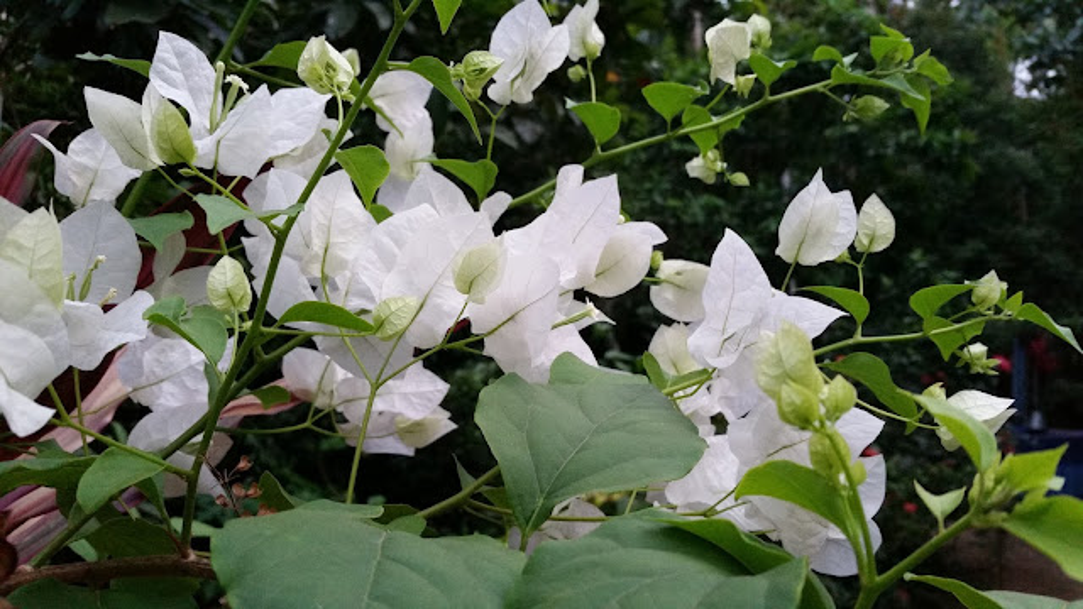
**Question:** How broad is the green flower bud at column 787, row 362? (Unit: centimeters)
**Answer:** 1.3

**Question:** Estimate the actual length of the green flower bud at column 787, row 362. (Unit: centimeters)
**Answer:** 1.9

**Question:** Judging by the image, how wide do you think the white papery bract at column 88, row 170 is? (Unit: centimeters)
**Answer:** 2.3

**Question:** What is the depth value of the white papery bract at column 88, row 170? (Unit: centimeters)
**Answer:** 47.5

